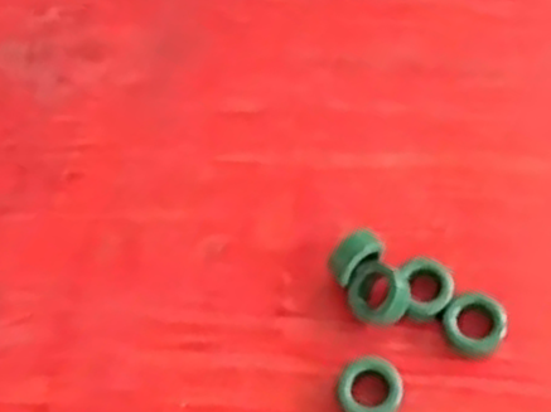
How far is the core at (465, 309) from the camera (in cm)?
45.8
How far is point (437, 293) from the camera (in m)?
0.462
